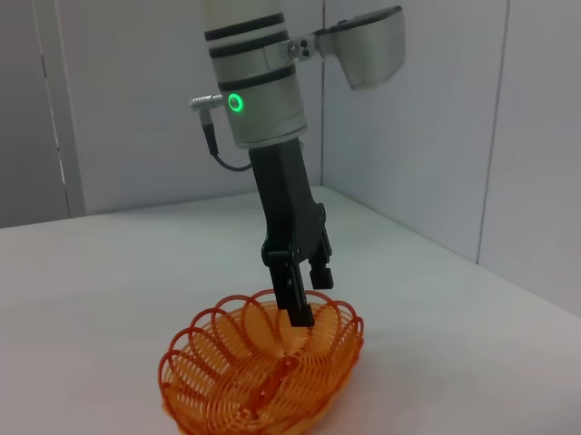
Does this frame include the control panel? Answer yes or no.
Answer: No
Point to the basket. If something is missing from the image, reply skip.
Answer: (263,376)
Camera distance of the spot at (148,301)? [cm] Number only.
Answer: 55.9
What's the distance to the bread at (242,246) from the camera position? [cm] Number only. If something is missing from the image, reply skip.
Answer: skip
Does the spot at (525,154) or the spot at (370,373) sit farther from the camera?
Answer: spot at (525,154)
